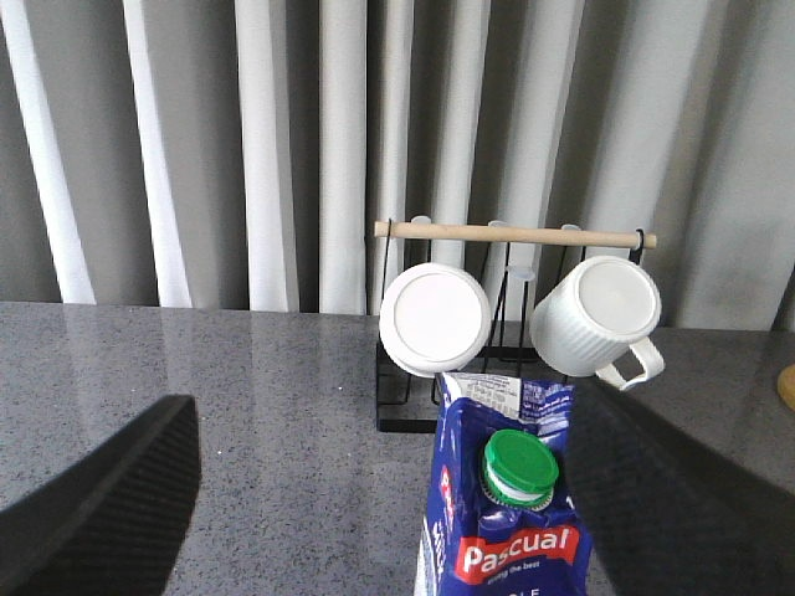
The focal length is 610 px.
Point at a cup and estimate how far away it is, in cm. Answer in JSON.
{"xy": [600, 313], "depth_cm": 47.4}
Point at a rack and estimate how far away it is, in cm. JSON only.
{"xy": [395, 385], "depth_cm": 59.7}
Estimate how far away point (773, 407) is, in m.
0.611
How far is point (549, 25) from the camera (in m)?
0.576
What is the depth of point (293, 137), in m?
0.649
